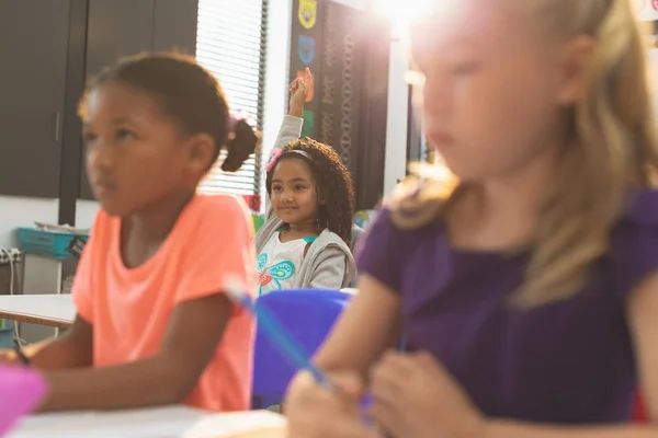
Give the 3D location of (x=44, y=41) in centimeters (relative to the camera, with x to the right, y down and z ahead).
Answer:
(-156, -98, 425)

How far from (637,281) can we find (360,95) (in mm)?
5958

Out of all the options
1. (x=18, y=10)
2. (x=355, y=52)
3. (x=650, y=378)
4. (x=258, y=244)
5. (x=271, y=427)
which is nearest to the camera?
(x=650, y=378)

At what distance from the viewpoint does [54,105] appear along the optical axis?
4.32 metres

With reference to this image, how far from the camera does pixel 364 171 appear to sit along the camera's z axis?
21.3ft

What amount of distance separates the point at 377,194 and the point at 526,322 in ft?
19.5

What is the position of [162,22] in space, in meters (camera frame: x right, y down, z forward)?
(-1.03, -1.22, 4.81)

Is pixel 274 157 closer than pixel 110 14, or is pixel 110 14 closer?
pixel 274 157

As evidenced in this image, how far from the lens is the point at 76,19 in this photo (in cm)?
439

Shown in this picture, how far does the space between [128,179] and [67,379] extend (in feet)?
0.78

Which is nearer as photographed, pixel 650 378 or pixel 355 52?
pixel 650 378

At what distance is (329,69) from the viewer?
6117mm

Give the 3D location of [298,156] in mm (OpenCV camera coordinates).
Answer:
(-100, -209, 2568)

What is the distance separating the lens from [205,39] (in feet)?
17.4

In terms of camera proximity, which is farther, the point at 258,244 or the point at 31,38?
the point at 31,38

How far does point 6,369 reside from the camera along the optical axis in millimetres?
535

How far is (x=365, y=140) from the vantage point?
645cm

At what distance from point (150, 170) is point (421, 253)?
333 mm

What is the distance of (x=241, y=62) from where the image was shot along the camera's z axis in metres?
5.63

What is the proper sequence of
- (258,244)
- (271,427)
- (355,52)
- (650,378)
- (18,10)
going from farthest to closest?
(355,52) → (18,10) → (258,244) → (271,427) → (650,378)

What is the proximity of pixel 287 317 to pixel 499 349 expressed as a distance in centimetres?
64

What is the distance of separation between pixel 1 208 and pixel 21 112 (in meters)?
0.53

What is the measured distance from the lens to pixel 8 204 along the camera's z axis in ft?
13.8
